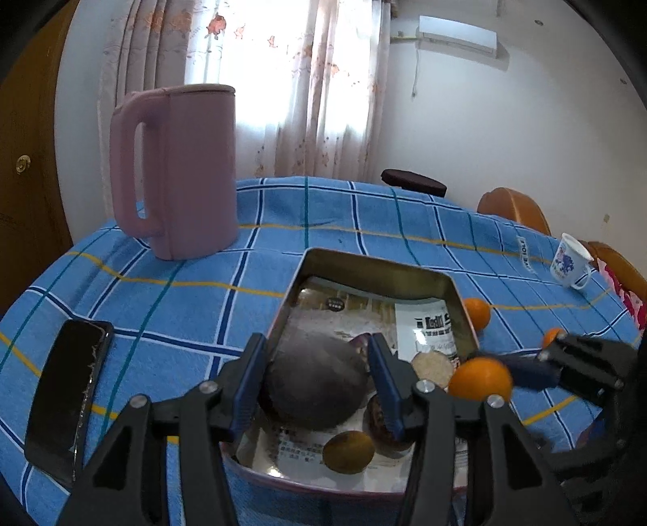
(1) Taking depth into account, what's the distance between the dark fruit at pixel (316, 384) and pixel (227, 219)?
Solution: Roughly 274 millimetres in a straight line.
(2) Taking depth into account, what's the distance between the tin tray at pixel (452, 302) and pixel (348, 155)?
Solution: Roughly 2015 millimetres in a straight line.
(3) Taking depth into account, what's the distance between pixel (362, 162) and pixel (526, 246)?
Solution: Roughly 1948 millimetres in a straight line.
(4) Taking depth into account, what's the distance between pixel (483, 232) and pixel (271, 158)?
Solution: Roughly 1099 millimetres in a straight line.
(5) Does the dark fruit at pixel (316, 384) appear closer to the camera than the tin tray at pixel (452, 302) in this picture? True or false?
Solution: true
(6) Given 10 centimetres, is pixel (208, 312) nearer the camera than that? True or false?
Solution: false
